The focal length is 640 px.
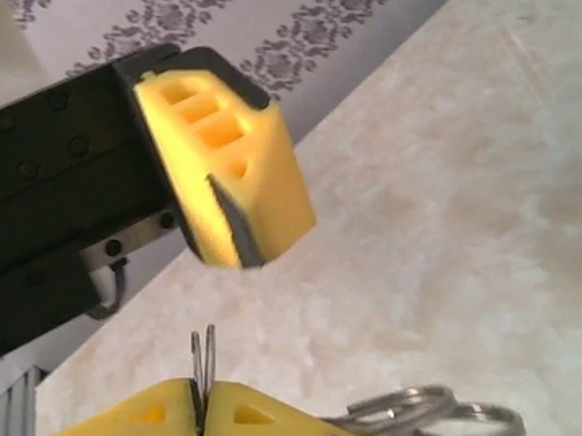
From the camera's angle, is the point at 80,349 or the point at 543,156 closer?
the point at 543,156

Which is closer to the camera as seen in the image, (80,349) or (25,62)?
(25,62)

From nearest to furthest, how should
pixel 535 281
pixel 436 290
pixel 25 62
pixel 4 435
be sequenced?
pixel 25 62 < pixel 535 281 < pixel 436 290 < pixel 4 435

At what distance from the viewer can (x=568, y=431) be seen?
35.5 centimetres

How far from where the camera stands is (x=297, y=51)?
0.772 m

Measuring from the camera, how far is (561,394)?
36.9 cm

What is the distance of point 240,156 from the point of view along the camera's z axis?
0.140 metres

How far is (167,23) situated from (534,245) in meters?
0.461

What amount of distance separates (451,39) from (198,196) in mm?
604

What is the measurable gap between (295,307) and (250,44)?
0.346m

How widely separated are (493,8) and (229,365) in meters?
0.454

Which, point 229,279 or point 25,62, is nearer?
point 25,62

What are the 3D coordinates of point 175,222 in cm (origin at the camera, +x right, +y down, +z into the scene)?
(-3.9, 0.2, 21.0)

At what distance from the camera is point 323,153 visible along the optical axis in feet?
2.313

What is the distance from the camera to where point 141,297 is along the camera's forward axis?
29.01 inches

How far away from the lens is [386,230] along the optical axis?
1.809 feet

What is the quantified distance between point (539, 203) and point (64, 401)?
1.706 ft

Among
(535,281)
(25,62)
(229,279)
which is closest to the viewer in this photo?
(25,62)

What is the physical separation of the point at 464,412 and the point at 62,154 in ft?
0.918

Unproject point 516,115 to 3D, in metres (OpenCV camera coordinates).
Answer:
(0.182, -0.085, 0.548)

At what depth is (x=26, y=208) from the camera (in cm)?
17.9

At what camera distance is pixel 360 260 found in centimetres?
54.6

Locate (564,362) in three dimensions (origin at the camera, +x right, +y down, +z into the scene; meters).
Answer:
(0.149, 0.079, 0.381)
